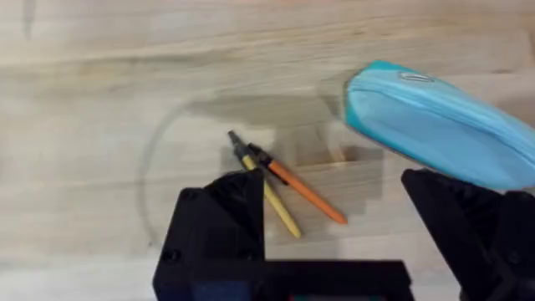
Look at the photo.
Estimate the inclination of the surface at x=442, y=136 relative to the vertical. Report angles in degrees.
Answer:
Around 22 deg
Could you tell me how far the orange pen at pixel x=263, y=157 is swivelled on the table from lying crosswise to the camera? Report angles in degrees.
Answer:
Around 39 deg
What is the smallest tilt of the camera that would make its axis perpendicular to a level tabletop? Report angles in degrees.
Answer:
Around 3 deg
